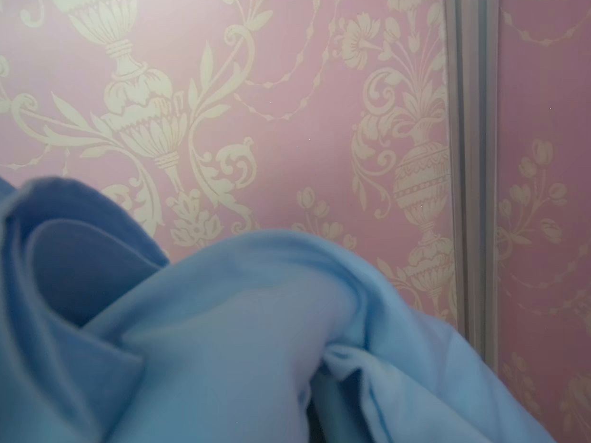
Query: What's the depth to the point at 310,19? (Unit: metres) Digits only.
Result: 0.30
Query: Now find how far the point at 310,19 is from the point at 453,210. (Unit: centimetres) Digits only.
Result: 28
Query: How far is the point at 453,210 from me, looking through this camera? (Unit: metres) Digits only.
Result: 0.42
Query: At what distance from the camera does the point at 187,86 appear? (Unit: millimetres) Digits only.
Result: 300
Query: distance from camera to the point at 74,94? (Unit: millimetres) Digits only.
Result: 282
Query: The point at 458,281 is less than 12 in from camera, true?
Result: nope
